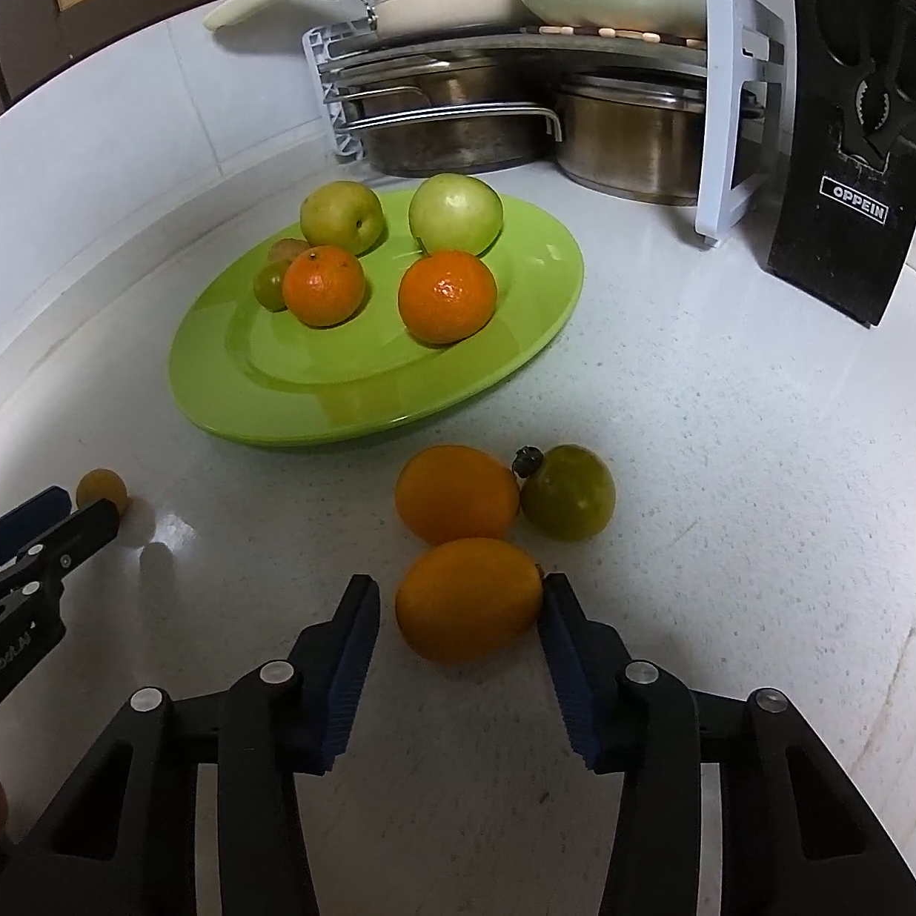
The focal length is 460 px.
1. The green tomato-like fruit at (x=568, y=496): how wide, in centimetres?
About 2.7 cm across.
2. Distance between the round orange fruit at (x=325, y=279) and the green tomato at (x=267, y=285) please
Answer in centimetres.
Just about 5.2 cm.
